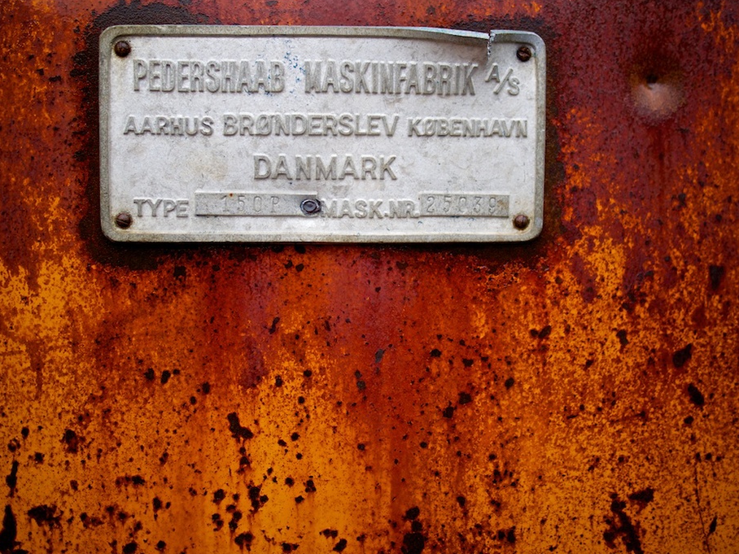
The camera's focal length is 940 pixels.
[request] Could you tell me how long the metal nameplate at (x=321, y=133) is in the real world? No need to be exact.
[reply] That's around 12 cm.
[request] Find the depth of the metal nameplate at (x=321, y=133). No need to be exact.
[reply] Roughly 26 cm.
